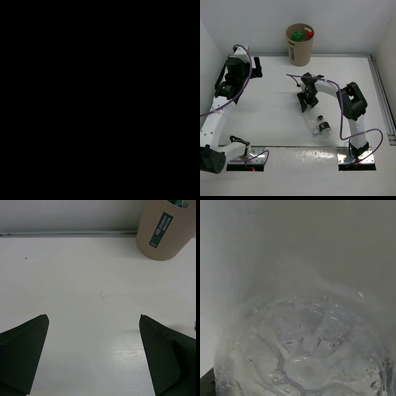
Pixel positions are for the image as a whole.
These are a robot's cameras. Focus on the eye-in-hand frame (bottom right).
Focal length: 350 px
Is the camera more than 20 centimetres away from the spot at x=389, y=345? no
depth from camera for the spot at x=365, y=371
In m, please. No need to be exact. 0.13
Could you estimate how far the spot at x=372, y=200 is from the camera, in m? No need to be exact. 0.11
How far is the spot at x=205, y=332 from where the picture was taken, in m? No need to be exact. 0.18
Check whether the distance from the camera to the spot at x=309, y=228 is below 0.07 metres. no
